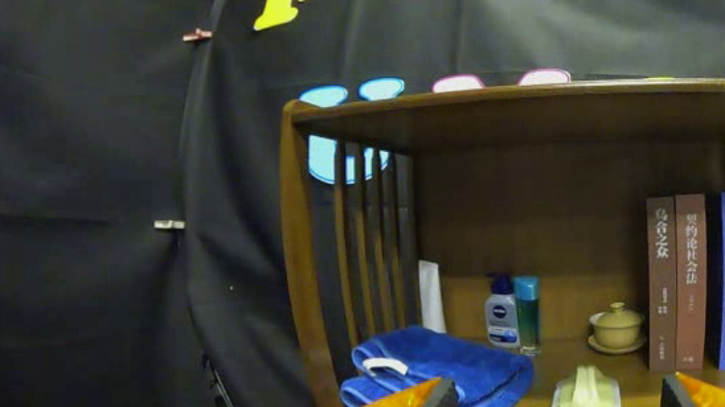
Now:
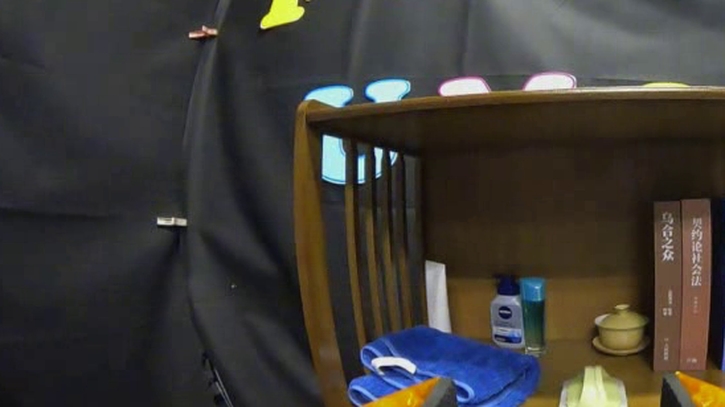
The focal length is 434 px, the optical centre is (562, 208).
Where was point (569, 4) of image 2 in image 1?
[563, 0]
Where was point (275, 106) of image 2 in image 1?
[270, 107]
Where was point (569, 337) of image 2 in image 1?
[564, 336]
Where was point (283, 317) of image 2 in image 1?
[281, 319]
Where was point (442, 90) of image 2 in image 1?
[435, 88]
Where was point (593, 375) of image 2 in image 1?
[585, 376]
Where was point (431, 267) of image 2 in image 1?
[425, 267]
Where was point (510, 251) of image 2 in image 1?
[503, 250]
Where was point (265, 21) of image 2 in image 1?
[258, 23]
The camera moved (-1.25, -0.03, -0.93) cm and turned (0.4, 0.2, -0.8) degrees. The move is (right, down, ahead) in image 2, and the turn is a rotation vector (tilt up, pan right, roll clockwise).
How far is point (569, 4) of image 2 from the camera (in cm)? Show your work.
Same point in image 1: (563, 0)
Lens distortion: too large to triangulate
Depth by eye ~ 106.2 cm
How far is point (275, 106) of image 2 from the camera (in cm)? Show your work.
Same point in image 1: (270, 107)
Lens distortion: too large to triangulate
Depth by eye ~ 104.3 cm
